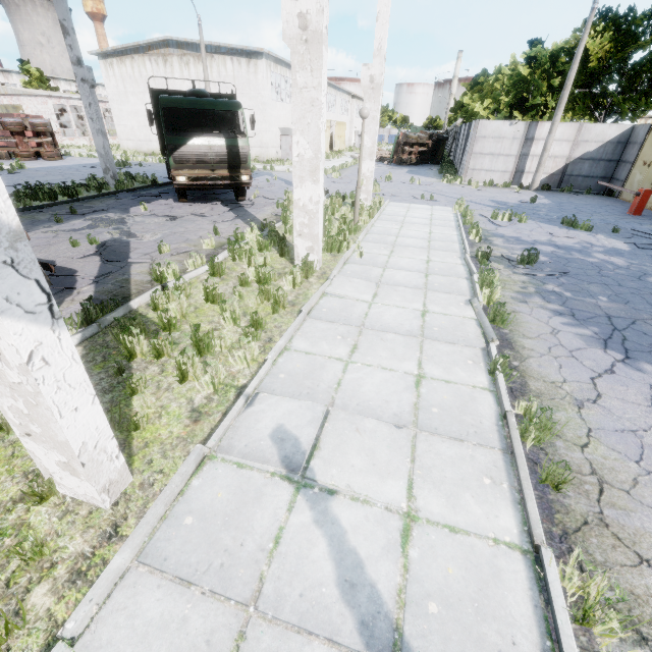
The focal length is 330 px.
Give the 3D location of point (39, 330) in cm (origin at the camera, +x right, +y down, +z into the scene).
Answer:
(-179, 3, 204)

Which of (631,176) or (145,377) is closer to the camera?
(145,377)

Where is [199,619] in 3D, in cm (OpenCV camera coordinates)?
(-86, 199, 221)

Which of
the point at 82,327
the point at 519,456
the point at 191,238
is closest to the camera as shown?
the point at 519,456

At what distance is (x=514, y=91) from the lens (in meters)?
20.5

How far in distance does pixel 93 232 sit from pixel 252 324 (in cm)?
770

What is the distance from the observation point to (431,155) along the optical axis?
116ft

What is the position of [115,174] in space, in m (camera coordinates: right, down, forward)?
(-10.53, -7.57, 16.31)

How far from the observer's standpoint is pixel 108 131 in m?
43.6

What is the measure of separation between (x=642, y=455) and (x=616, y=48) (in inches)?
970

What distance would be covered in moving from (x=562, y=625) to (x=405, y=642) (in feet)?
3.40

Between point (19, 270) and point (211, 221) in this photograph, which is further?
point (211, 221)

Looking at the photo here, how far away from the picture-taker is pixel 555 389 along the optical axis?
172 inches

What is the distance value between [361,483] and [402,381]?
167cm

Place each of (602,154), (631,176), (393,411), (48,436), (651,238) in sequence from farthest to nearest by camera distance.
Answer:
1. (602,154)
2. (631,176)
3. (651,238)
4. (393,411)
5. (48,436)

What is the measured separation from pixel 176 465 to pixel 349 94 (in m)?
62.1

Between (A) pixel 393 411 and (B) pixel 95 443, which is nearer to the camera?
(B) pixel 95 443

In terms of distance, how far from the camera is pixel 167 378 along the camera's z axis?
4.29 metres

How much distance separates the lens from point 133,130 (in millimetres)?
32125

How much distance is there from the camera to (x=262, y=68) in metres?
26.5

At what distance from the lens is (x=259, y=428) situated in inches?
142

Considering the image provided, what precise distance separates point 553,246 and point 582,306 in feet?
15.1

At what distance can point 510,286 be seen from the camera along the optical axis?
7305 mm
